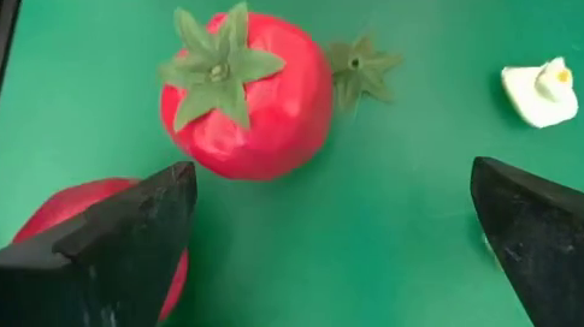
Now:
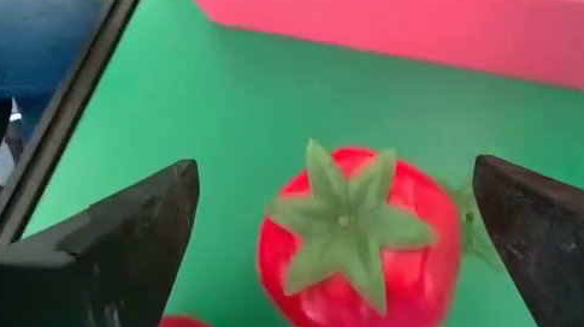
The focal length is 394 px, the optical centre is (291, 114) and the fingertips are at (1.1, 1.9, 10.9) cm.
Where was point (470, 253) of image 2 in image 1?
[359, 96]
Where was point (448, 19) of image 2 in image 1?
out of view
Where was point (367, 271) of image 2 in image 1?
[234, 101]
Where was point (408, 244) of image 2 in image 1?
[262, 73]
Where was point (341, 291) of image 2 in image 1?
[219, 122]
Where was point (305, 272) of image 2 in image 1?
[188, 112]
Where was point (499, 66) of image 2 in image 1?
out of view
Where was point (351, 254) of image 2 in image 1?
[223, 93]
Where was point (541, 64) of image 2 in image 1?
out of view
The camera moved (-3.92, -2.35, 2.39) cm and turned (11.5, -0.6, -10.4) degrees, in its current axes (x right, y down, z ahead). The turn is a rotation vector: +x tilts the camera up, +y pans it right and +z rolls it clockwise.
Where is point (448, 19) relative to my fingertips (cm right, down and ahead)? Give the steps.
In image 1: out of view, so can't triangulate
Depth by eye ≈ 15.6 cm
Right of the camera = (x - centre x) × depth / focal length = (448 - 291) × 15.6 / 394 = 6.2 cm
Down from the camera = (y - centre y) × depth / focal length = (19 - 114) × 15.6 / 394 = -3.8 cm
From the fingertips = (right, down, depth) - fingertips = (6.2, -3.8, 15.6) - (1.1, 1.9, 10.9) = (5.1, -5.7, 4.7) cm
Between the fingers? no
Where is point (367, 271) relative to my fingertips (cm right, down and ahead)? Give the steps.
In image 1: (234, 101)
Lens distortion: small
Without the rotation = (234, 101) rotated by (-11.5, 0.6, 10.4) degrees = (234, 170)
Parallax in x = 234 - 367 = -133 px
Pixels from centre = 234 - 291 = -57 px
Depth = (focal length × move right - pixels from centre × move ahead) / parallax = (394 × (-3.92) - (-57) × 2.39) / (-133) = (-1544.48 - (-136.23)) / (-133) = -1408.25 / (-133) = 10.6 cm
Right of the camera = (x - centre x) × depth / focal length = (367 - 291) × 10.6 / 394 = 2.0 cm
Down from the camera = (y - centre y) × depth / focal length = (271 - 114) × 10.6 / 394 = 4.2 cm
From the fingertips = (right, down, depth) - fingertips = (2.0, 4.2, 10.6) - (1.1, 1.9, 10.9) = (0.9, 2.3, -0.3) cm
Between the fingers? no
